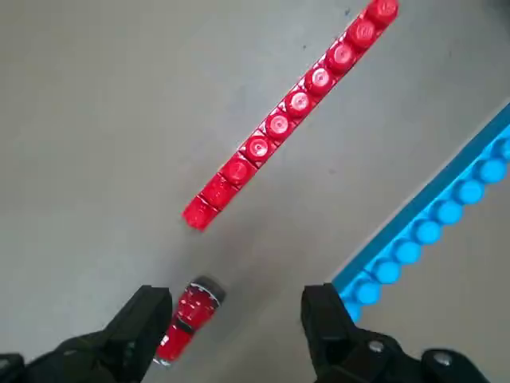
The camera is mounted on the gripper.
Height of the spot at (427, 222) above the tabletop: 4.6 centimeters
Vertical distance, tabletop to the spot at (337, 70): 4.6 centimeters
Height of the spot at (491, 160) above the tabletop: 4.6 centimeters
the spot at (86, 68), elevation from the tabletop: 0.0 centimeters
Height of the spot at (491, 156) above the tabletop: 3.9 centimeters
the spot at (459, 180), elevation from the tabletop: 3.7 centimeters
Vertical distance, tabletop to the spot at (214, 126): 0.0 centimeters
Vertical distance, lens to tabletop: 37.3 centimeters
